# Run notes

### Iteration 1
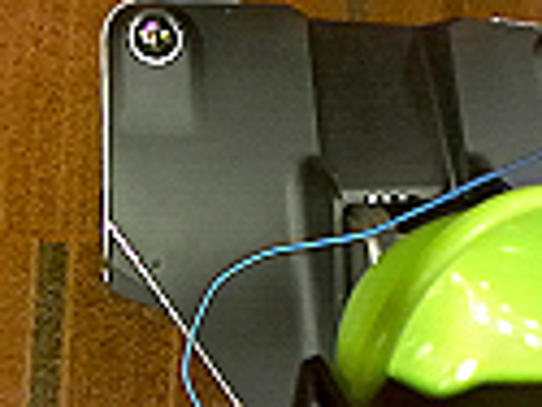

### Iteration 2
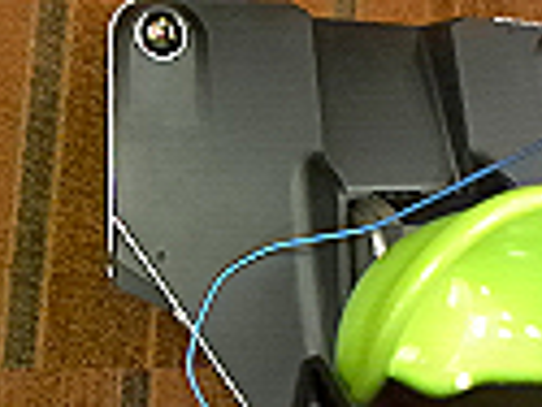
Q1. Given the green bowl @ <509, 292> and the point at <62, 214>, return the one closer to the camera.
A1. The green bowl @ <509, 292>

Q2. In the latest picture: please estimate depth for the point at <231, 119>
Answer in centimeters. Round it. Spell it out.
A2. Forty-three centimetres

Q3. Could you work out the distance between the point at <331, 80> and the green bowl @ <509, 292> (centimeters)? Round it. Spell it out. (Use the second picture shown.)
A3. Forty-one centimetres

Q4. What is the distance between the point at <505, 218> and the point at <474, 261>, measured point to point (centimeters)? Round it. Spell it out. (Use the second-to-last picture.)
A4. Four centimetres

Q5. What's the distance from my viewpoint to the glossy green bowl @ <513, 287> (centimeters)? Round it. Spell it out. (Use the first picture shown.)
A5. Fourteen centimetres

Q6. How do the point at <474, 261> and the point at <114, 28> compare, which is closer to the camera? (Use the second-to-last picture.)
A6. The point at <474, 261>

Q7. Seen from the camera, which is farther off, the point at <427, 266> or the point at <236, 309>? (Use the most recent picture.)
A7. The point at <236, 309>

